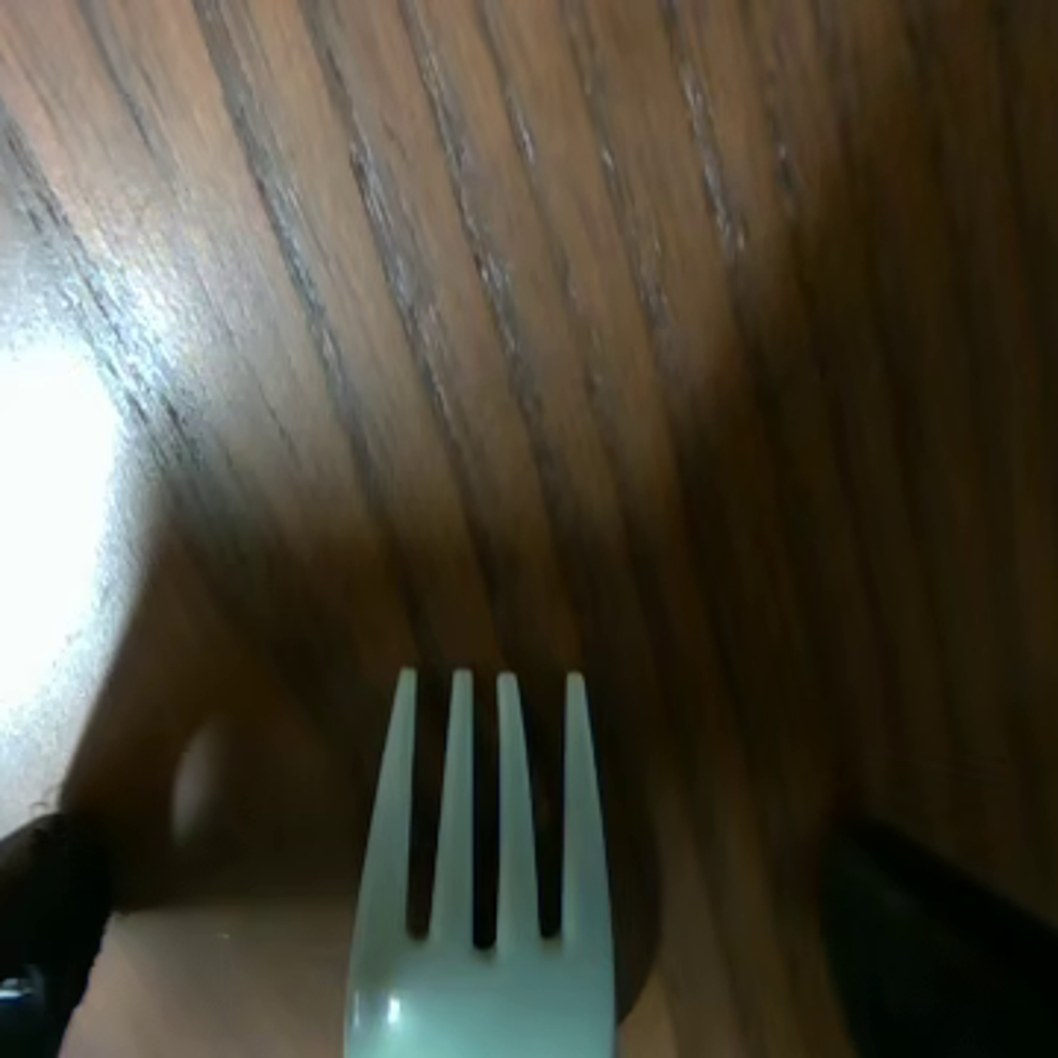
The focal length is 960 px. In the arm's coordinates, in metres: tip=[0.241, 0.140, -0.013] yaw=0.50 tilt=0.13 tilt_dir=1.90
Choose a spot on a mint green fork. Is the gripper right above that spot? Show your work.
Mint green fork: at (448, 1000)
Spot straight below the gripper: (441, 867)
Gap right in the picture: about 0.000 m
Gap up in the picture: about -0.006 m
Picture right, in the arm's axes = (cos(yaw), sin(yaw)) = (cos(0.50), sin(0.50)) = (0.878, 0.479)
Picture up, in the arm's axes = (-sin(yaw), cos(yaw)) = (-0.479, 0.878)
Move = gap right * picture right + gap up * picture up = 0.000 * (0.878, 0.479) + (-0.006) * (-0.479, 0.878) = (0.003, -0.005) m
Target = tip + move = (0.241, 0.140) + (0.003, -0.005) = (0.244, 0.135) m
Distance to move = sqrt(0.003^2 + (-0.005)^2) = 0.006 m
Lined up (within 0.02 m)? 0.006 < 0.02, so yes
